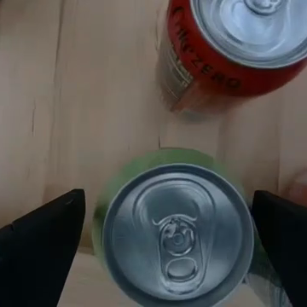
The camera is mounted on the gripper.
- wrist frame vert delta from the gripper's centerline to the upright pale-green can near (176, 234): 6 mm down
